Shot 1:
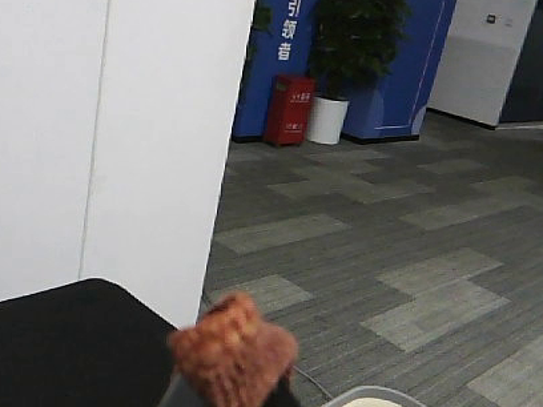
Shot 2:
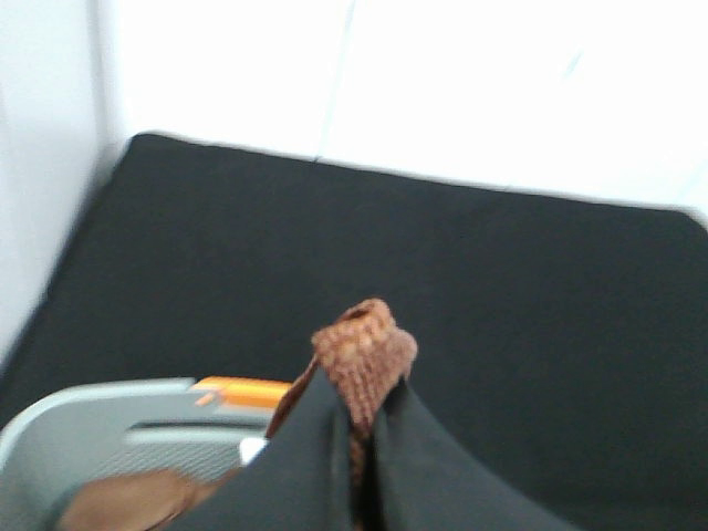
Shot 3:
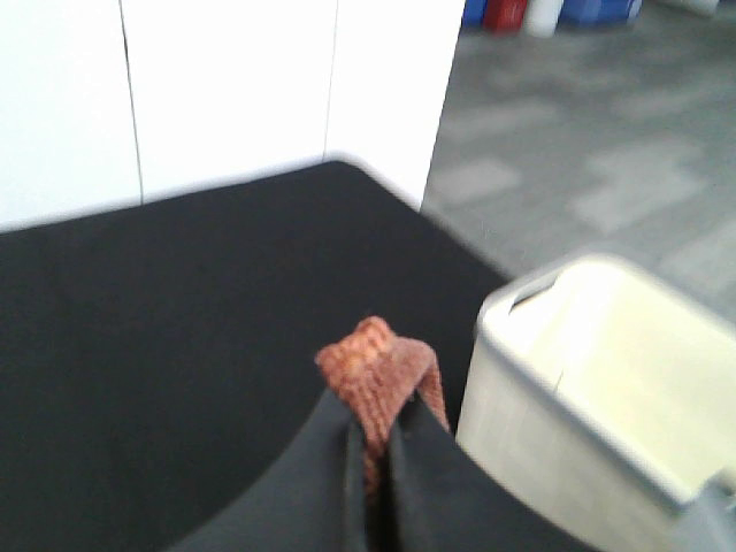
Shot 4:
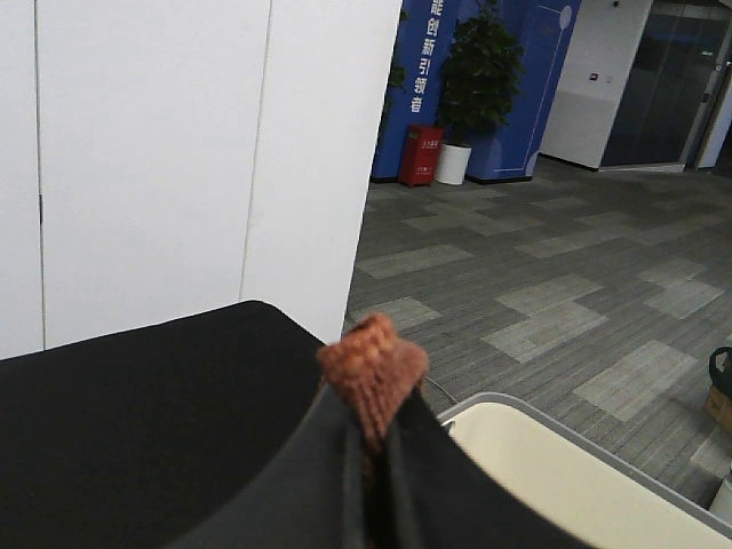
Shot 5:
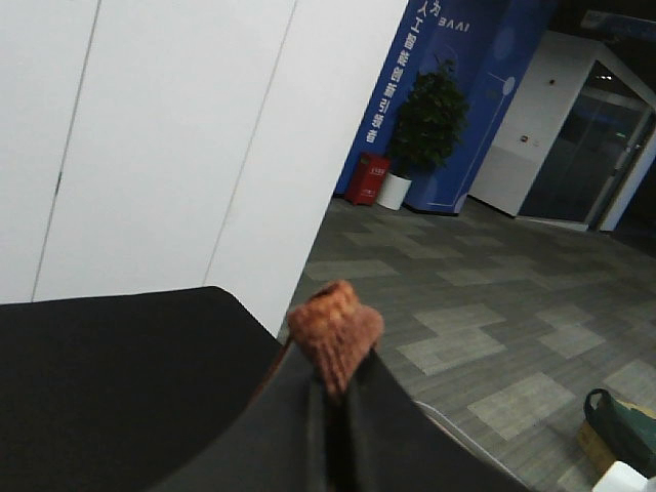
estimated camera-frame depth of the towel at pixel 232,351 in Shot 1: 0.10 meters
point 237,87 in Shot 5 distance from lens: 1.16 meters
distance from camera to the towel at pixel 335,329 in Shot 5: 0.09 meters
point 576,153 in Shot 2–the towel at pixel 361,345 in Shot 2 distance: 1.15 meters
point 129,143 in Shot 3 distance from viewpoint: 0.98 meters
